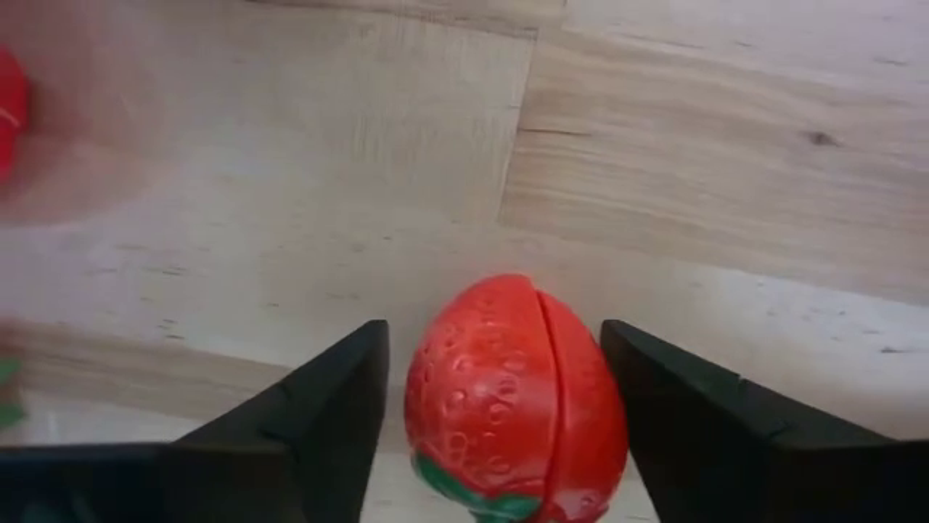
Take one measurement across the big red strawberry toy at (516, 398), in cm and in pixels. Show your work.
Real size ≈ 4.1 cm
Edges: (404, 398), (621, 398)
Apparent size = 621 − 404 = 217 px
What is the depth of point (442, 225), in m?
0.11
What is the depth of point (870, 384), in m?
0.12
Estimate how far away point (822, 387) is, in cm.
11.7
